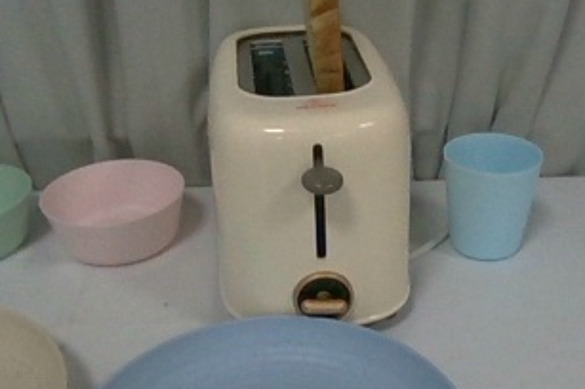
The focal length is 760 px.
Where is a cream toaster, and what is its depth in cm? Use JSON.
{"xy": [311, 168], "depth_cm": 45.7}
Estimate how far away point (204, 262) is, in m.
0.625
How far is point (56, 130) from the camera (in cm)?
69.5
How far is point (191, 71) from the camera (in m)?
0.659
